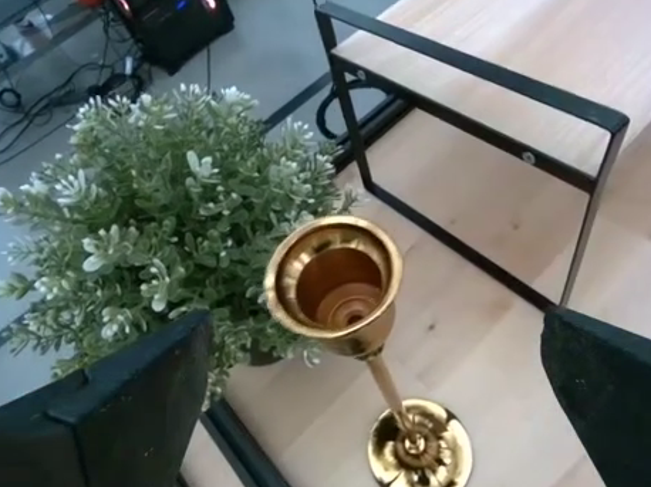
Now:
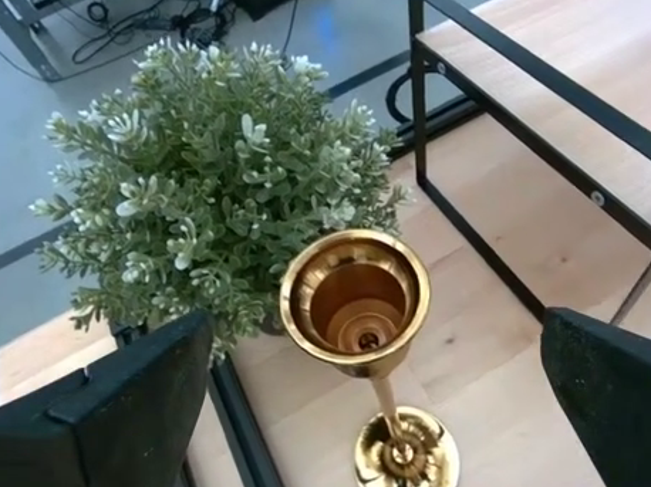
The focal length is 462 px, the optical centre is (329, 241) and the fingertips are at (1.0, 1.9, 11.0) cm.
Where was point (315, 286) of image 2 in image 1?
[297, 276]
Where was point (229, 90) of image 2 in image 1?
[168, 132]
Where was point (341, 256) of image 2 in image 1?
[315, 244]
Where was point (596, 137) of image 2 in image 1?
[512, 103]
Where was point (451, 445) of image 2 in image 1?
[458, 426]
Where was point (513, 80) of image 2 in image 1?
[429, 71]
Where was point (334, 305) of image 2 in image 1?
[319, 294]
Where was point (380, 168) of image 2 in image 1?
[327, 177]
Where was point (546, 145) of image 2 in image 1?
[473, 122]
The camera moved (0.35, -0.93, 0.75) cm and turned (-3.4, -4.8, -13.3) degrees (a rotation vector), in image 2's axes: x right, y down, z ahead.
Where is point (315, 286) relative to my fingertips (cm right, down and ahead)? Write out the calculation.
Same point in image 1: (297, 276)
Lens distortion: small
Corrected for the turn = (297, 276) rotated by (3.4, 4.8, 13.3) degrees = (331, 245)
Parallax in y = 245 − 286 = -41 px
Pixels from centre = 245 − 241 = 4 px
Depth = (focal length × move down − pixels from centre × move ahead) / parallax = (462 × (-0.93) − 4 × 0.75) / (-41) = (-429.66 − 3) / (-41) = -432.66 / (-41) = 10.6 cm
Right of the camera = (x − centre x) × depth / focal length = (315 − 329) × 10.6 / 462 = -0.3 cm
Down from the camera = (y − centre y) × depth / focal length = (286 − 241) × 10.6 / 462 = 1.0 cm
Offset = (right, down, depth) − fingertips = (-0.3, 1.0, 10.6) − (1.0, 1.9, 11.0) = (-1.3, -0.9, -0.4) cm
Would the fingertips close on that exact spot? yes
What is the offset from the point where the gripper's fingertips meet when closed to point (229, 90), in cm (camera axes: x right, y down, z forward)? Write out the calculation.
Same point in image 1: (168, 132)
Lens distortion: small
Corrected for the turn = (168, 132) rotated by (3.4, 4.8, 13.3) degrees = (240, 76)
Parallax in y = 76 − 90 = -14 px
Pixels from centre = 76 − 241 = -165 px
Depth = (focal length × move down − pixels from centre × move ahead) / parallax = (462 × (-0.93) − (-165) × 0.75) / (-14) = (-429.66 − (-123.75)) / (-14) = -305.91 / (-14) = 21.9 cm
Right of the camera = (x − centre x) × depth / focal length = (229 − 329) × 21.9 / 462 = -4.7 cm
Down from the camera = (y − centre y) × depth / focal length = (90 − 241) × 21.9 / 462 = -7.2 cm
Offset = (right, down, depth) − fingertips = (-4.7, -7.2, 21.9) − (1.0, 1.9, 11.0) = (-5.7, -9.1, 10.9) cm
Would the fingertips close on that exact spot? no
